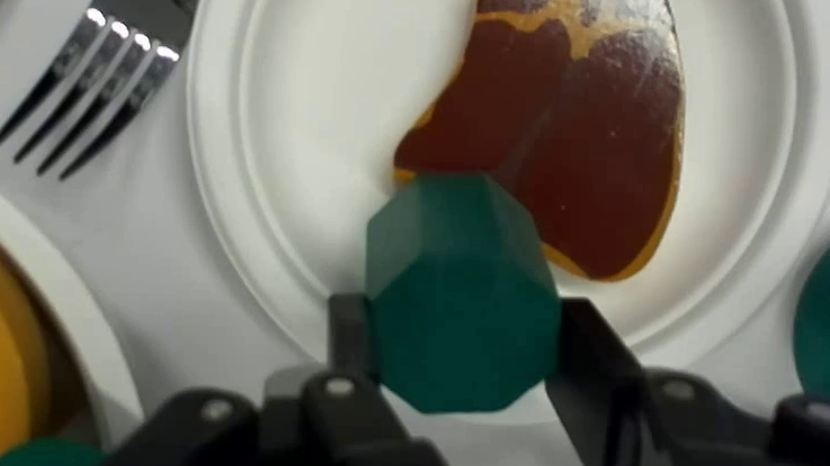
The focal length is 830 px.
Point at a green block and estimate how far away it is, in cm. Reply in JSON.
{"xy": [463, 296], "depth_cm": 15.3}
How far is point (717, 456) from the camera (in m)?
0.102
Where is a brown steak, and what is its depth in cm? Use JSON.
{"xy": [553, 116], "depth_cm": 19.0}
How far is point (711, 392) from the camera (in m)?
0.127
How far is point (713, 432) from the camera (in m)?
0.112
